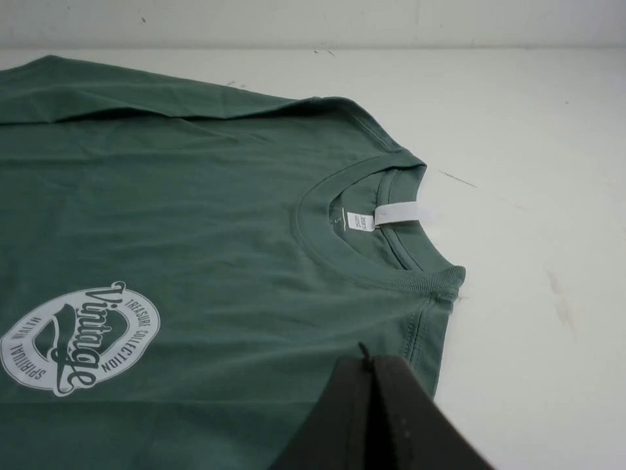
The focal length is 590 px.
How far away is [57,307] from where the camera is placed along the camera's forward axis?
0.36m

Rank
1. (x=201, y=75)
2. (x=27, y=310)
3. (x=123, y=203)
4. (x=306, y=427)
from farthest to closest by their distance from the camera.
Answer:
(x=201, y=75), (x=123, y=203), (x=27, y=310), (x=306, y=427)

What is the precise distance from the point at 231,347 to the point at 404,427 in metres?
0.25

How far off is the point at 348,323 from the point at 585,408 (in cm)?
13.4

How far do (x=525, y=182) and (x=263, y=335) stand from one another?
273 millimetres

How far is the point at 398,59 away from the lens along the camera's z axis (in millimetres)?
748

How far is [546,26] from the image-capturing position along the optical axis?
30.02 inches

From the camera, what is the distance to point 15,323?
13.64 inches

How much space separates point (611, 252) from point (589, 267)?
0.091 feet

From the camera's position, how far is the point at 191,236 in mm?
418

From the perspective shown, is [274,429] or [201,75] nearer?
[274,429]

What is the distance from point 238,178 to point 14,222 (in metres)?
0.16

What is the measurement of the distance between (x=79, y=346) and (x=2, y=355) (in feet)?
0.12

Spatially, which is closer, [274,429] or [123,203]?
[274,429]

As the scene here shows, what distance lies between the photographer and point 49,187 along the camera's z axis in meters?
0.48

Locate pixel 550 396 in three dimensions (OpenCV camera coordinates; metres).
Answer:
(0.124, 0.085, 0.302)

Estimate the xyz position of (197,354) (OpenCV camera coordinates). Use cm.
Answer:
(-6.2, 6.5, 32.6)

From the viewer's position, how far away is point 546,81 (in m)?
0.68

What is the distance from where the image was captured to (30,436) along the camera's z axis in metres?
0.29

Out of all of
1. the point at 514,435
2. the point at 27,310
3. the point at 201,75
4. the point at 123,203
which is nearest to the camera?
the point at 514,435

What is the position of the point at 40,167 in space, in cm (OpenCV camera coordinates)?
(-22.3, -5.5, 50.5)

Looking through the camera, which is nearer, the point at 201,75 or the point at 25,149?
the point at 25,149

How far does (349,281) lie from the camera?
374mm
